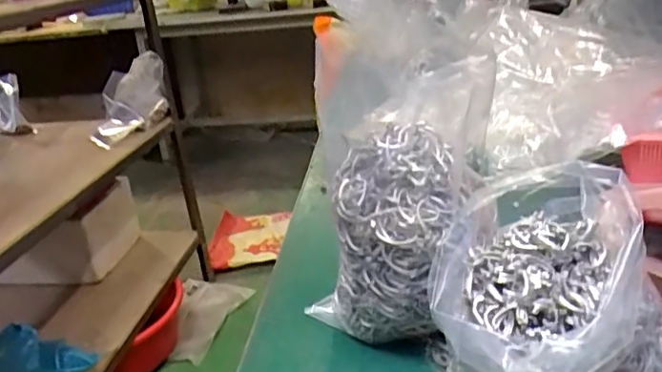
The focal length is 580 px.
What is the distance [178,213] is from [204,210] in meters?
0.111

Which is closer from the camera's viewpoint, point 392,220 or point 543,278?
point 543,278

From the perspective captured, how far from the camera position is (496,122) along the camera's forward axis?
1.932 ft

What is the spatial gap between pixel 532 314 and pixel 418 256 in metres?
0.103

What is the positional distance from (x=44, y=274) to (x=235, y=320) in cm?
52.8

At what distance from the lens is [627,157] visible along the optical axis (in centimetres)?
61.9

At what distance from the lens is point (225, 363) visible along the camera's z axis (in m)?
1.567

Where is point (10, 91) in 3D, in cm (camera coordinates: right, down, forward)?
(-92.5, -27.4, 166.0)

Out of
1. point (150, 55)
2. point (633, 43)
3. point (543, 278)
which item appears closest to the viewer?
point (543, 278)

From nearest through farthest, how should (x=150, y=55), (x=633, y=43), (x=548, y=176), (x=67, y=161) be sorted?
(x=548, y=176) < (x=633, y=43) < (x=67, y=161) < (x=150, y=55)

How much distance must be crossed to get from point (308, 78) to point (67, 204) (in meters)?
1.528

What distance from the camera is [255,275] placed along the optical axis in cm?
182.7

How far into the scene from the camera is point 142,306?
1.516 metres

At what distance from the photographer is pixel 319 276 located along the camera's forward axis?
56.9 cm

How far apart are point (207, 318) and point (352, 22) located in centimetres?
97.8

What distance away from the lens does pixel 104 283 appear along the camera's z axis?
162.1 centimetres

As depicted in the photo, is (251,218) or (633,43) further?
(251,218)

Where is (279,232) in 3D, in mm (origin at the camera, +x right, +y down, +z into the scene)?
(-189, 171, 2132)

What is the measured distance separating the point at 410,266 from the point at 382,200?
0.049 meters

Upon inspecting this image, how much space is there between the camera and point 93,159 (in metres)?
1.442

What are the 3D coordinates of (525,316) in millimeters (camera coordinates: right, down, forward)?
(102, 68, 302)

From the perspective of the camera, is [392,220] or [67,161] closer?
[392,220]

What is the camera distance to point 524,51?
770 mm
